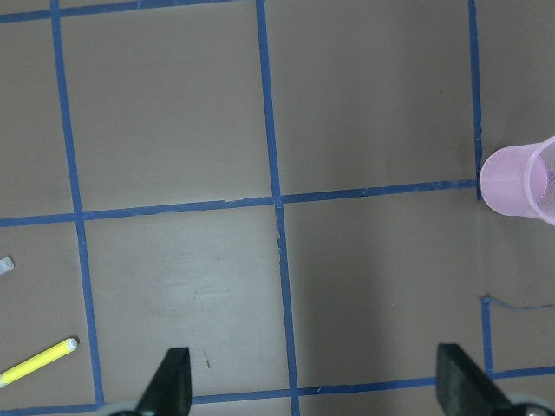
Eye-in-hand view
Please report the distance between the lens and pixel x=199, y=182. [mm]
476
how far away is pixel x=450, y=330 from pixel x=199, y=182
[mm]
353
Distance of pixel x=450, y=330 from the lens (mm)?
495
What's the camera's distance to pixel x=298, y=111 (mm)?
464
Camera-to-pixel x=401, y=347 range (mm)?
500
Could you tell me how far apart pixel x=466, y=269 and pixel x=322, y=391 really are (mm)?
234
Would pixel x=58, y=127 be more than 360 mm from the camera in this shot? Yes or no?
Yes.
